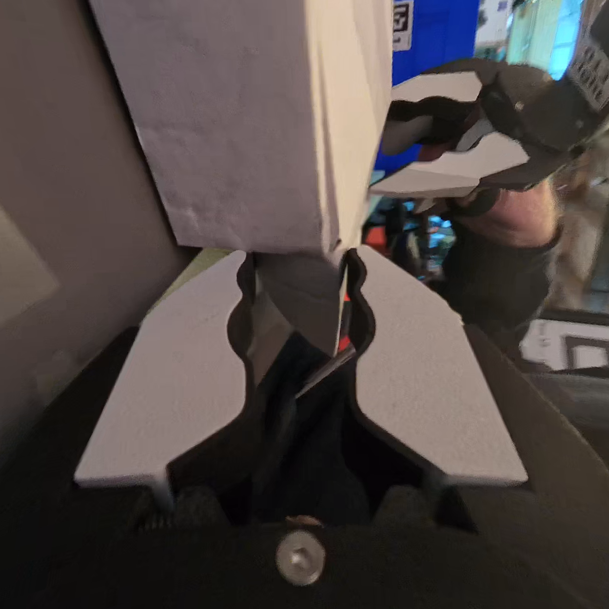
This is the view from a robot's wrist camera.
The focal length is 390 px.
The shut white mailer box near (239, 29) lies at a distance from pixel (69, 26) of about 4 centimetres.
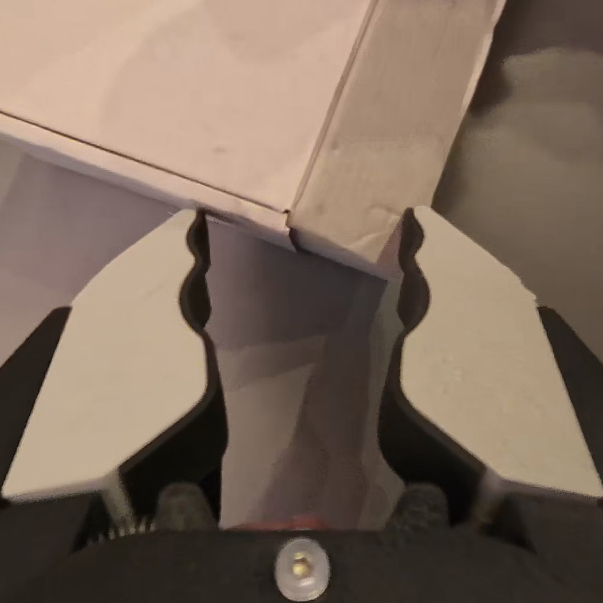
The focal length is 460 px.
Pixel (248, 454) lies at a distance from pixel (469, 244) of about 11 centimetres.
